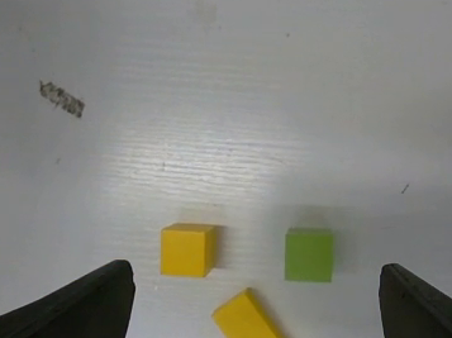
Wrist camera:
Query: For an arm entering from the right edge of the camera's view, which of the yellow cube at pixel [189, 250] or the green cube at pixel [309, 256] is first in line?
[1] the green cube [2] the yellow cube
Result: 1
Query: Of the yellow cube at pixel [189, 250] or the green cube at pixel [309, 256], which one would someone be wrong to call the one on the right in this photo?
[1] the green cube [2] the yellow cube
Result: 2
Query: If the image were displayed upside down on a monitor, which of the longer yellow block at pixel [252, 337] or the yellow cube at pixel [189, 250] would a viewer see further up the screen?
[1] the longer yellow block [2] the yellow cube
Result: 1
